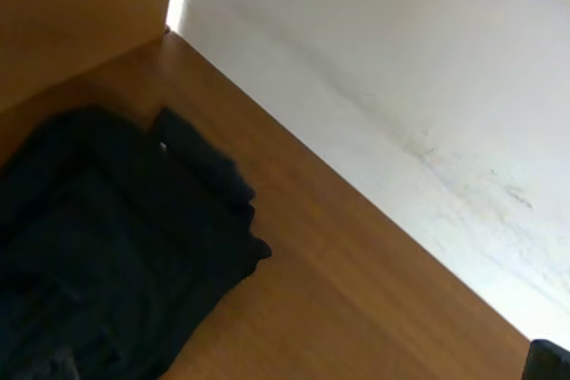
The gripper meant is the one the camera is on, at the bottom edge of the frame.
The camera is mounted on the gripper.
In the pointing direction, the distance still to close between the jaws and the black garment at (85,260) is 283 millimeters.
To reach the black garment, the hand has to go left.
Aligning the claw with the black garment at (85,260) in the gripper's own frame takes 201 millimeters to the left and 159 millimeters down.
